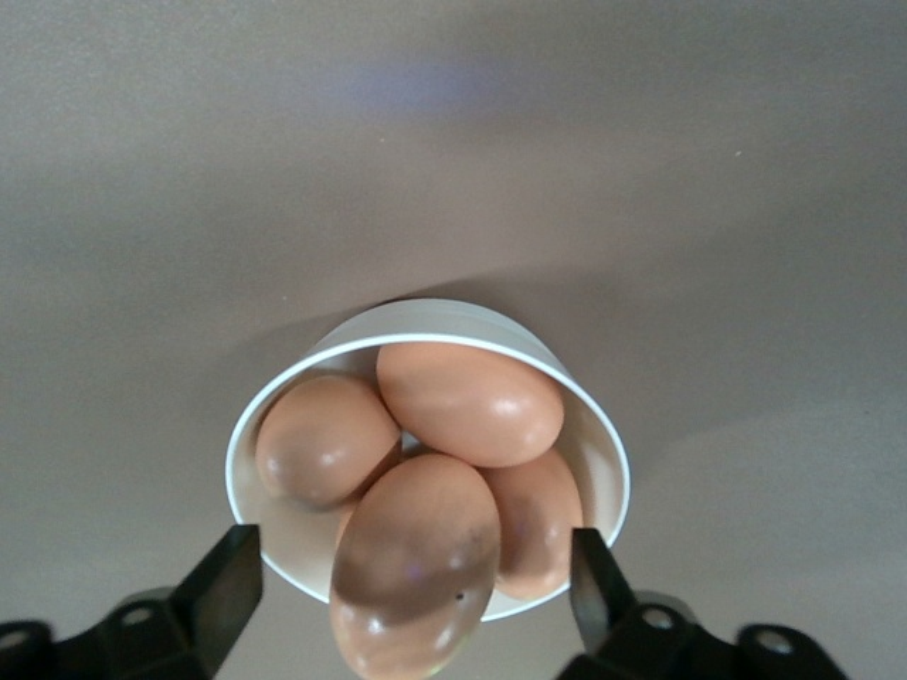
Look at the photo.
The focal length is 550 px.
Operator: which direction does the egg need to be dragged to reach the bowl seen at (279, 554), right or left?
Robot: Left.
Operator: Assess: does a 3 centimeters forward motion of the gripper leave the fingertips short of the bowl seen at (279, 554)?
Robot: No.
